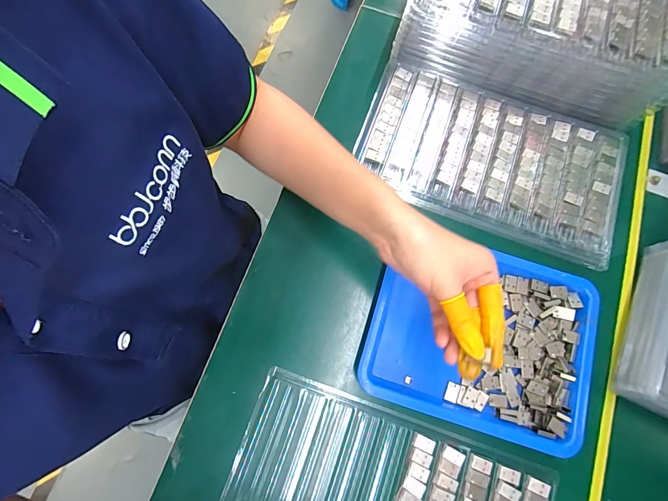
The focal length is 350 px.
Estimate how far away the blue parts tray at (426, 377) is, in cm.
34.9
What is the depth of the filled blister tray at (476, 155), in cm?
40.0
